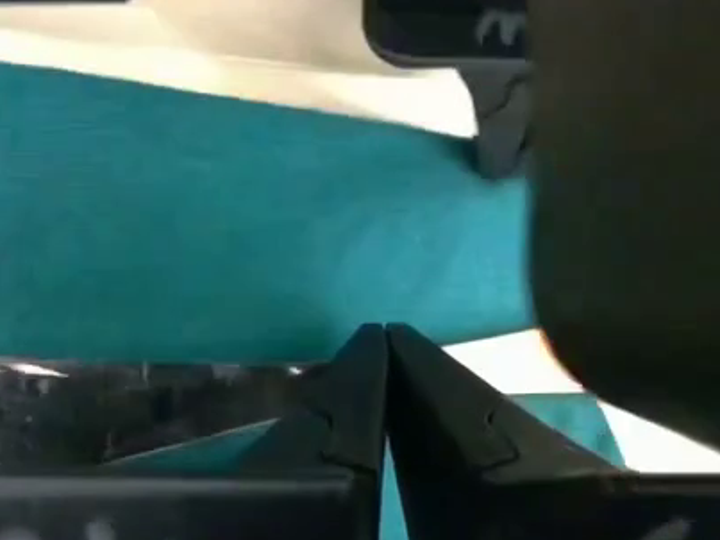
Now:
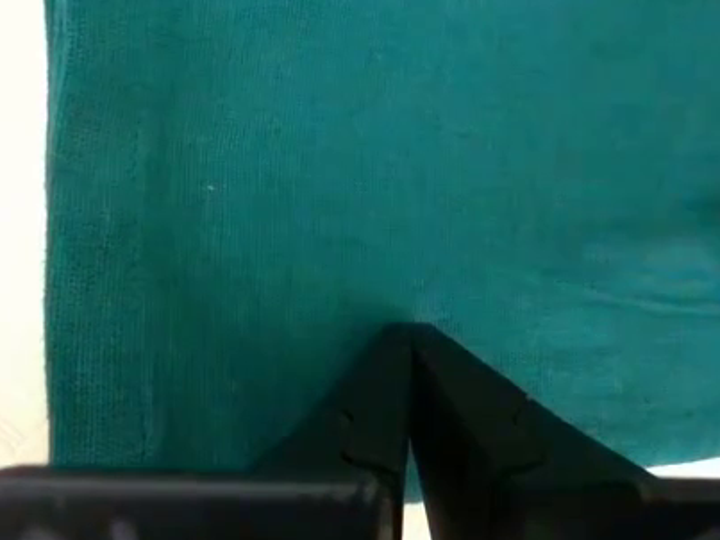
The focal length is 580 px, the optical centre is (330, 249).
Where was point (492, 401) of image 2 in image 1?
on the gripper
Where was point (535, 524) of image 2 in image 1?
on the gripper
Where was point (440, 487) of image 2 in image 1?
on the gripper
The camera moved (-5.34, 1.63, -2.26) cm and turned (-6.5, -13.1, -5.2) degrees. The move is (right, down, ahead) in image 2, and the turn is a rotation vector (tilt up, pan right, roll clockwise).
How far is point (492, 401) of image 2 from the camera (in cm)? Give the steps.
In image 1: it moves with the camera, so can't triangulate
Estimated depth ≈ 7.3 cm
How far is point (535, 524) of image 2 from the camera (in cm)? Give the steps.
In image 1: it moves with the camera, so can't triangulate
Estimated depth ≈ 4.5 cm
